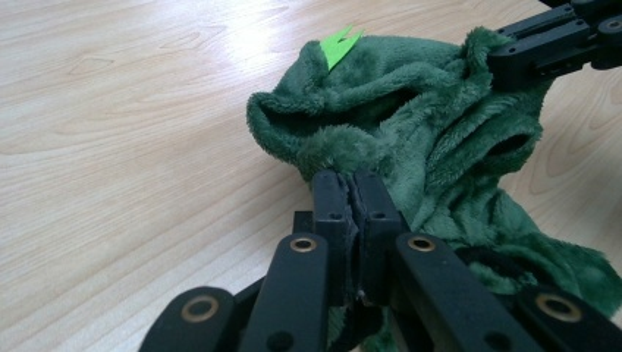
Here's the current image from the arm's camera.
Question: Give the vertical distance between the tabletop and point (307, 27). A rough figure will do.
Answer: around 0 mm

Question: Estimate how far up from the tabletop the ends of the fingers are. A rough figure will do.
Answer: around 80 mm

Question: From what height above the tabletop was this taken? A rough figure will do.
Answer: around 176 mm

